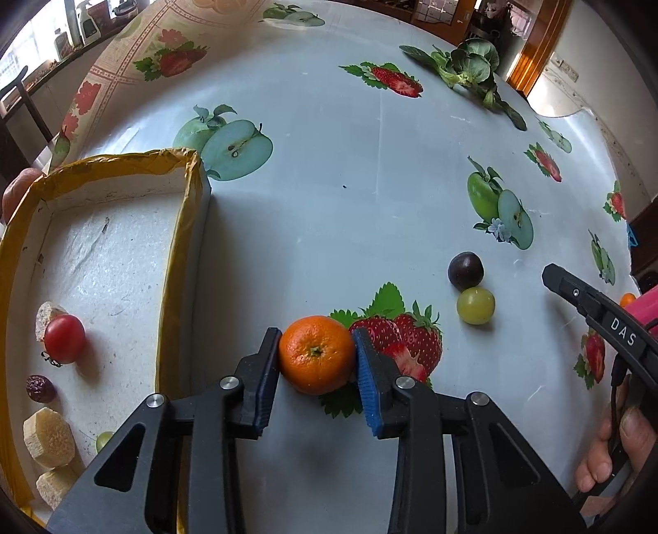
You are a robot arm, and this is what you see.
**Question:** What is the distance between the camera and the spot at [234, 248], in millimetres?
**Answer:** 147 millimetres

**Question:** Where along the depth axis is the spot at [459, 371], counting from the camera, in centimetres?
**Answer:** 12.7 centimetres

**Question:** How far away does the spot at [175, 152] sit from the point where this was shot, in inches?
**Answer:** 5.0 inches

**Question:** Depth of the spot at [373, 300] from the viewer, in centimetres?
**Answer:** 14.2 centimetres

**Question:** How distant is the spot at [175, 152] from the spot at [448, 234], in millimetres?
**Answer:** 192 millimetres

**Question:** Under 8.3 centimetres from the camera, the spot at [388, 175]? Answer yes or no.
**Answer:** no

